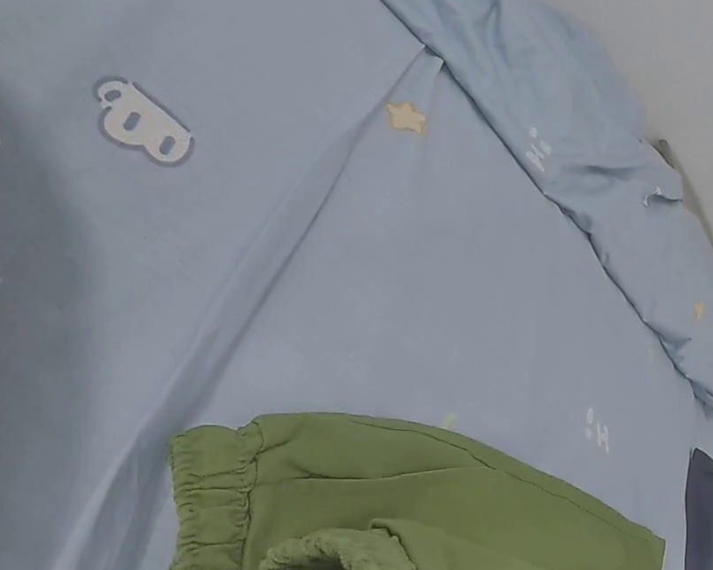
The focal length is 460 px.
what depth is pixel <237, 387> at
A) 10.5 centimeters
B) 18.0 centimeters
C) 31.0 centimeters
B
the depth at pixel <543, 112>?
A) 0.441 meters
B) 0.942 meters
A
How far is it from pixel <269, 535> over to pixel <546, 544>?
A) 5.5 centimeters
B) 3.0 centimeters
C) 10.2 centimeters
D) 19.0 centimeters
D
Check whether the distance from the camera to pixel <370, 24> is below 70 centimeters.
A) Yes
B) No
A
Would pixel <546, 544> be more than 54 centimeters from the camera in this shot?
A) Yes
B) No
B
